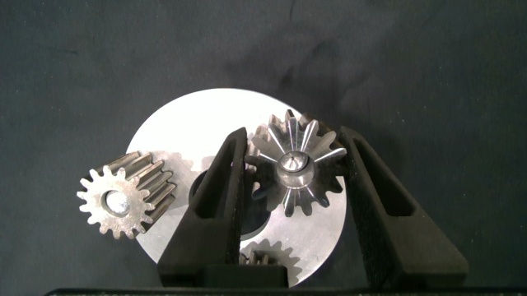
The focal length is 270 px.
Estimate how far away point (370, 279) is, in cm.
8.3
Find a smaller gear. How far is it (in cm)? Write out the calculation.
Pixel: (128, 198)
Edge pixels: (113, 162), (144, 232)
Apparent size = √((144 - 113)² + (232 - 162)²) = 77 px
Real size ≈ 3.9 cm
Distance from the camera = focal length × real size / apparent size = 270 × 3.9 / 77 = 13.7 cm
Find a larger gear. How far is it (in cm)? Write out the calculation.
Pixel: (293, 159)
Edge pixels: (248, 148), (338, 182)
Apparent size = √((338 - 248)² + (182 - 148)²) = 96 px
Real size ≈ 3.7 cm
Distance from the camera = focal length × real size / apparent size = 270 × 3.7 / 96 = 10.4 cm
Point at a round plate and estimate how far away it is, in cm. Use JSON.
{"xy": [182, 134], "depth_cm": 14.8}
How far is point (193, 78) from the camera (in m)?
0.151
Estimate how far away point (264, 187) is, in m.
0.105
